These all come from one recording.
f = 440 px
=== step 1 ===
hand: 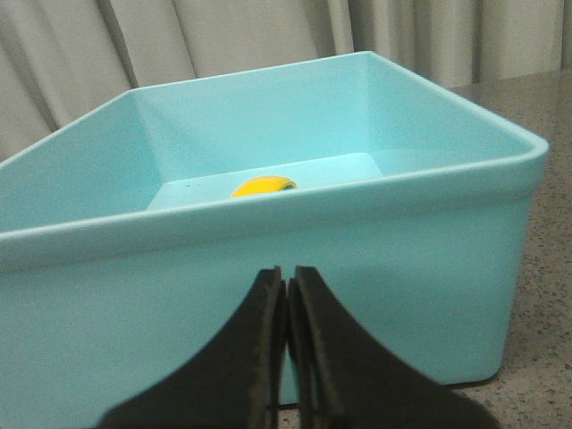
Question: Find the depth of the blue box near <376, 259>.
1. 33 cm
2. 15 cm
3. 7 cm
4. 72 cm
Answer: 2

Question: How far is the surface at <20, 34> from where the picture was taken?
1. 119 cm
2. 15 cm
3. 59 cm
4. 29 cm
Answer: 3

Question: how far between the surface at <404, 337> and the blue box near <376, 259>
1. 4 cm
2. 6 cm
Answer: 1

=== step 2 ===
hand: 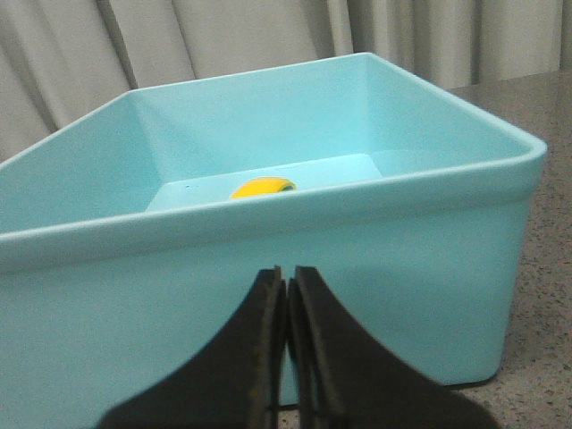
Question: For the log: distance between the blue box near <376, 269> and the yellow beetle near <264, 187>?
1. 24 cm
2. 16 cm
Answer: 2

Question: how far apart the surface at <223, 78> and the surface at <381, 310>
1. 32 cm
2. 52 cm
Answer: 1

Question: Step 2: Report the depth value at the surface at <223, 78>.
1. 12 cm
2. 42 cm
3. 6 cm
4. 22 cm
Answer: 2

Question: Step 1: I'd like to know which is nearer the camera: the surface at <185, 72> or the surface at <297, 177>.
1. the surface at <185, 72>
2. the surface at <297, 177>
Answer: 2

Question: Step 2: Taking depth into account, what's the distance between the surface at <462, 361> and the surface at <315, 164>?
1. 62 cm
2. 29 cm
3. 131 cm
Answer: 2

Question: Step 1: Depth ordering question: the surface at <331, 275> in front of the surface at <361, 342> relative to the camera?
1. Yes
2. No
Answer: 2

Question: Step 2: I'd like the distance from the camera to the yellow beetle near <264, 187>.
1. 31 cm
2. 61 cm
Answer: 1

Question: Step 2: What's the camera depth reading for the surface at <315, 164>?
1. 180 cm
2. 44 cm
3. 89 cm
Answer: 2

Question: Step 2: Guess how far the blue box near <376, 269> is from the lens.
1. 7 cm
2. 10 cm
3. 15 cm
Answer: 3

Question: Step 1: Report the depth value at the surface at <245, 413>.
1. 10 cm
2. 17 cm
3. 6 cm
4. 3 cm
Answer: 3

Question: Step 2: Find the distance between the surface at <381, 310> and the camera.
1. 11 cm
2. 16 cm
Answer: 2

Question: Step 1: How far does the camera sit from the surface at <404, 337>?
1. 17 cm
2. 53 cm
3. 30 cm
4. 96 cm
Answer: 1

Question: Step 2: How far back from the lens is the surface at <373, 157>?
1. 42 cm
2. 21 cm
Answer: 1

